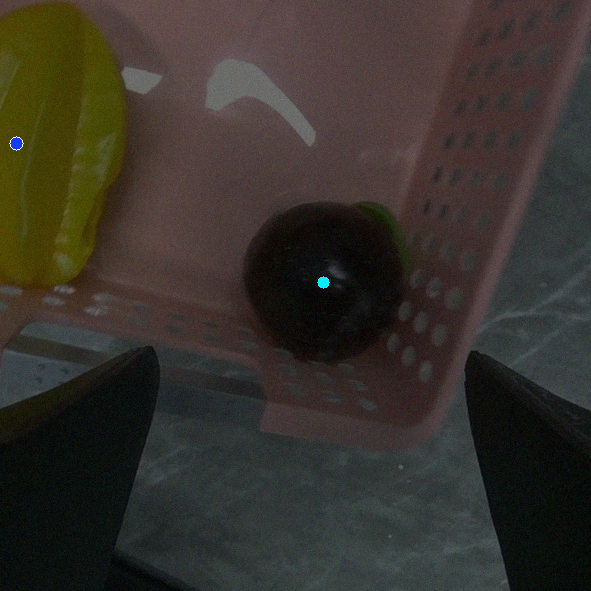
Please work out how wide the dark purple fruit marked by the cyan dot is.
6 cm

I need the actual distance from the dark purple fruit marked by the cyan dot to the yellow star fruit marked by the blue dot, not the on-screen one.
11 cm

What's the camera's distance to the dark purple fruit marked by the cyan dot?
19 cm

